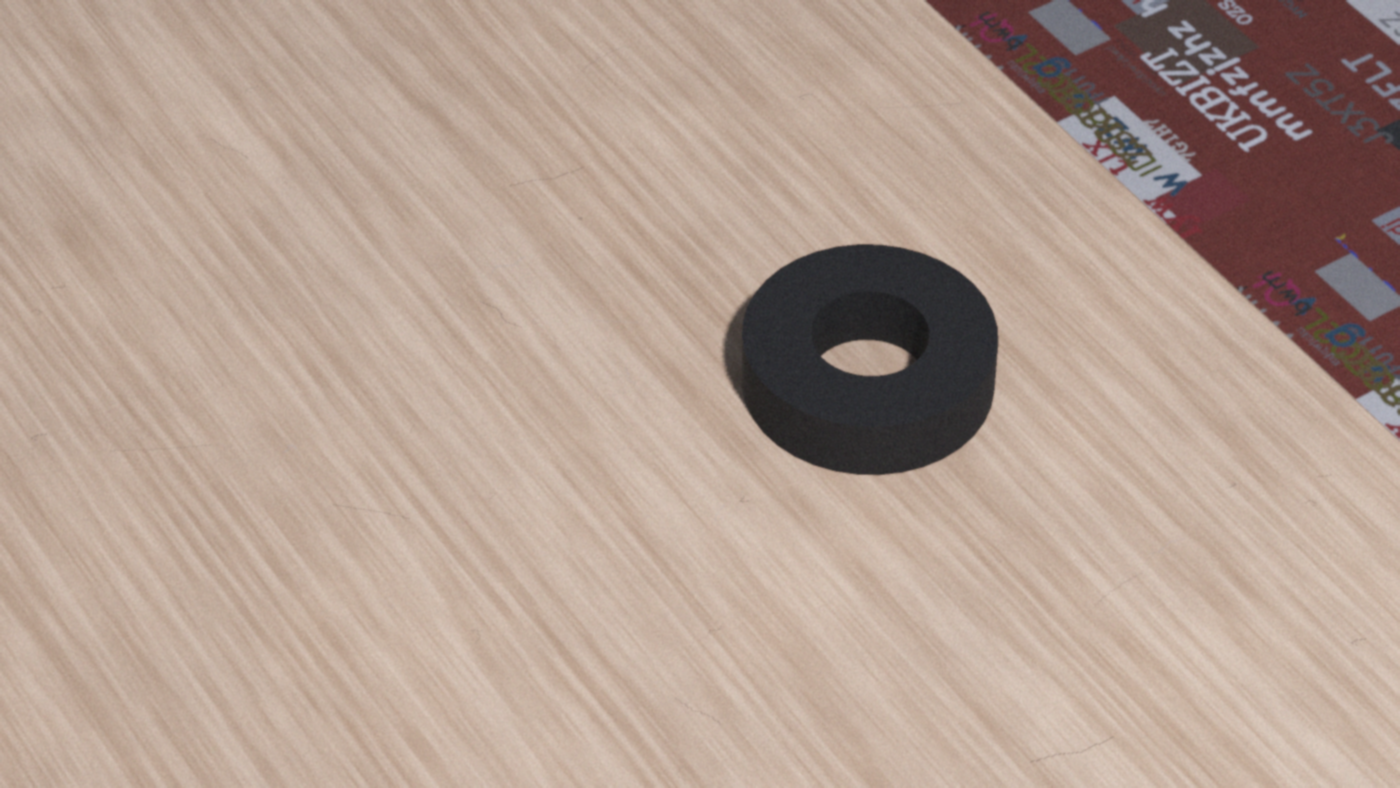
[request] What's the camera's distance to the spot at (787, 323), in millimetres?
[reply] 963
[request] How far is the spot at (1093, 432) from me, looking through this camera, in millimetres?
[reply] 961
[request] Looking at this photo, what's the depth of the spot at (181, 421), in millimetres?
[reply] 965
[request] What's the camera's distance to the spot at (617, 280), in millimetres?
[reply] 1002
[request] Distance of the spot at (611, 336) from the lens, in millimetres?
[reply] 987
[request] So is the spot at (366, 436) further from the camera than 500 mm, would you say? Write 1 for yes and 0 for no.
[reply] 1
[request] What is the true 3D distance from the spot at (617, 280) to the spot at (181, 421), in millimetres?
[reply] 129
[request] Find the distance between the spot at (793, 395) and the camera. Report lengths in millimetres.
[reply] 945
